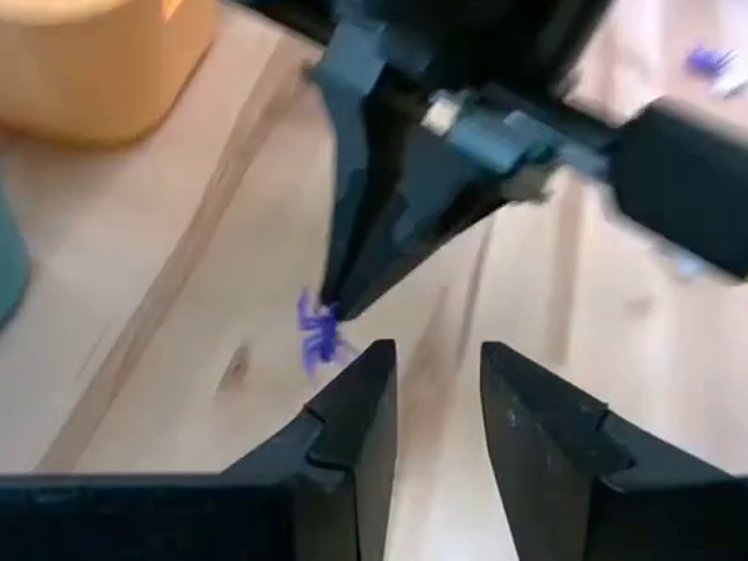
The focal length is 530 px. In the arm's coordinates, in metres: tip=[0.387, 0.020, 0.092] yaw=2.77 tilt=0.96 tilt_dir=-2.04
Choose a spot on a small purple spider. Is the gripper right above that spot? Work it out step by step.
Small purple spider: pixel (327, 329)
Where the gripper would land: (380, 481)
Offset right in the image ≈ -0.023 m
Offset up in the image ≈ 0.039 m
Image right, in the arm's axes = (cos(yaw), sin(yaw)) = (cos(2.77), sin(2.77)) = (-0.932, 0.363)
Image up, in the arm's axes = (-sin(yaw), cos(yaw)) = (-0.363, -0.932)
Move = offset right * image right + offset up * image up = -0.023 * (-0.932, 0.363) + 0.039 * (-0.363, -0.932) = (0.007, -0.045) m
New position = tip + move = (0.387, 0.020) + (0.007, -0.045) = (0.394, -0.025) m
Distance to move = sqrt(0.007^2 + (-0.045)^2) = 0.046 m
Lined up (within 0.02 m)? 0.046 >= 0.02, so no
